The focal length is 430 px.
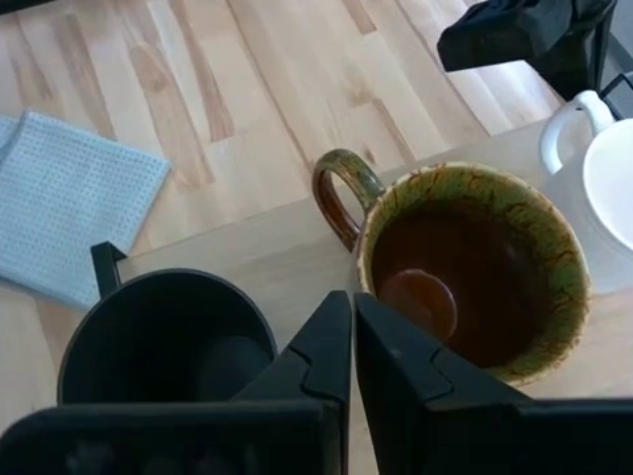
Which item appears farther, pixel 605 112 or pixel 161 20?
pixel 161 20

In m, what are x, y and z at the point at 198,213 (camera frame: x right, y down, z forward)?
(-0.127, -0.026, 0.467)

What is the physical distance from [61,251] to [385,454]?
450mm

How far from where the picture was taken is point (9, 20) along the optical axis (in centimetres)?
54.7

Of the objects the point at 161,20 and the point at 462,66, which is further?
the point at 161,20

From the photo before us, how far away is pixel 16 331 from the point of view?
0.419 metres

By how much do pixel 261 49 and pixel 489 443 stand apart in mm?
568

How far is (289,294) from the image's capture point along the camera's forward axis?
0.960 ft

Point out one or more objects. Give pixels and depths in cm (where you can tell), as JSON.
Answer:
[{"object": "brown mug", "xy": [474, 265], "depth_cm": 23.1}, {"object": "dark cup", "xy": [165, 335]}]

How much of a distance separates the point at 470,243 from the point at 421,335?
16.1 cm

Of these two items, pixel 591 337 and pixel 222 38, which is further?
pixel 222 38

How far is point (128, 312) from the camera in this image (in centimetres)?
17.0

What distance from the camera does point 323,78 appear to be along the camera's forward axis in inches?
20.93

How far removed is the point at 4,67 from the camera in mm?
523

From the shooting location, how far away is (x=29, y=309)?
0.427 meters

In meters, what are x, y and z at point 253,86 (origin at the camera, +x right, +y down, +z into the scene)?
(-0.076, -0.183, 0.525)

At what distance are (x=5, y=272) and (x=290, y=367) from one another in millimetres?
474

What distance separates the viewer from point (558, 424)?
0.036 meters
